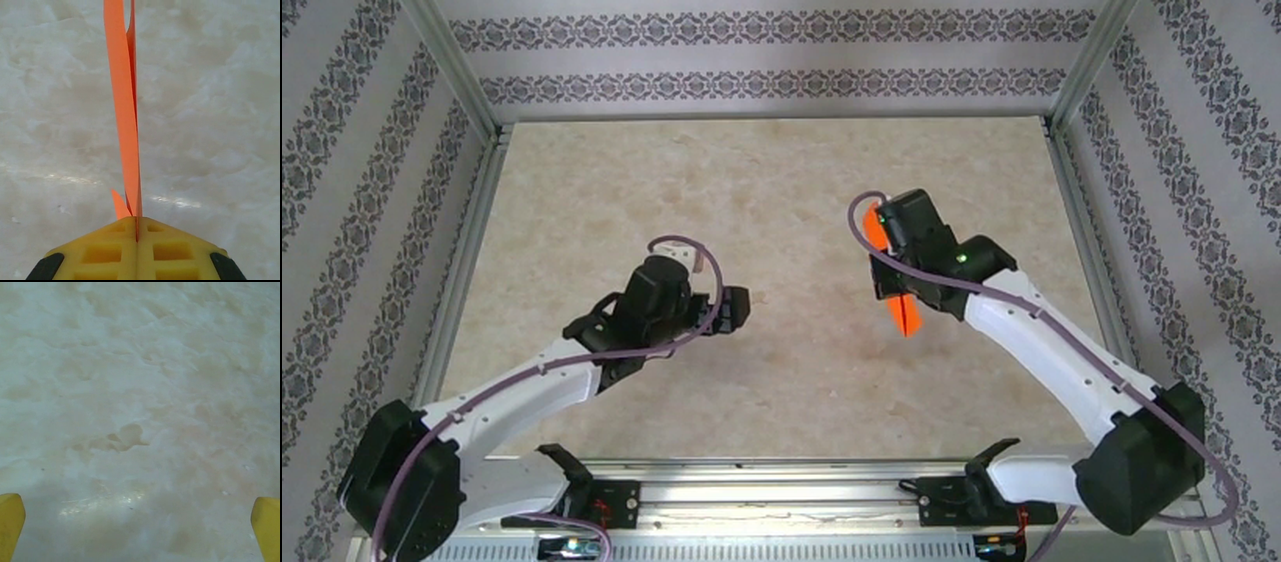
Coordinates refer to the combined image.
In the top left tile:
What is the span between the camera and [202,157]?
275mm

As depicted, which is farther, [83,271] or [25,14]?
[25,14]

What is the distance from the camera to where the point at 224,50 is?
0.993ft

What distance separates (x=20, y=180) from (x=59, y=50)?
6.34 inches

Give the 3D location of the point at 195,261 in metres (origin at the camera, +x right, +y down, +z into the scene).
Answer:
(0.015, 0.032, 0.060)

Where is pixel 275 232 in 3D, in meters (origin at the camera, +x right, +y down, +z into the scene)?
(0.158, 0.108, 0.269)

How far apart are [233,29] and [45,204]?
32.3 cm

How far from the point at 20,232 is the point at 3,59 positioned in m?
0.202

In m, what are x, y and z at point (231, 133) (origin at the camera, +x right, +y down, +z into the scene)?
(0.112, -0.008, 0.284)

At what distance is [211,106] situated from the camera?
0.287m

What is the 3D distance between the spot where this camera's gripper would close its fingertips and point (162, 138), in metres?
0.187

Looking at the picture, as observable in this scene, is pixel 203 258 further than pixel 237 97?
No

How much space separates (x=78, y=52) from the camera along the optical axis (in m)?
0.281

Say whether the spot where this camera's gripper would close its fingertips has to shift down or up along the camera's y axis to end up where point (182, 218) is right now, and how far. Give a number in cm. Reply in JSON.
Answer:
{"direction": "down", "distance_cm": 5.3}

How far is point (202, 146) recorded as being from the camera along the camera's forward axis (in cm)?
27.7

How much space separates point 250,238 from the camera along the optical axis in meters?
0.265

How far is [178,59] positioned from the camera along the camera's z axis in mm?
294

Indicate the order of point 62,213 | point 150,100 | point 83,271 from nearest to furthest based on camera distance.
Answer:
point 83,271
point 62,213
point 150,100

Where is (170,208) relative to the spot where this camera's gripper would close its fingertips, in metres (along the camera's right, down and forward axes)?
(0.036, 0.042, 0.168)

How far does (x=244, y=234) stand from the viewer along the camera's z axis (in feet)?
0.868

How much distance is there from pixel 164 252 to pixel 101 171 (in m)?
0.195

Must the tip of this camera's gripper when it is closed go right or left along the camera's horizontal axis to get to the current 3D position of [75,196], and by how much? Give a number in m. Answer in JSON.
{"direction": "left", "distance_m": 0.070}

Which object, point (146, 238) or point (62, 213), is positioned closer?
point (146, 238)

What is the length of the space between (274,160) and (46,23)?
0.330 metres

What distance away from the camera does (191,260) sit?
61mm

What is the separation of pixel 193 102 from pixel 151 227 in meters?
0.227

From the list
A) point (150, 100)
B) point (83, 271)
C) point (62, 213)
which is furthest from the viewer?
point (150, 100)
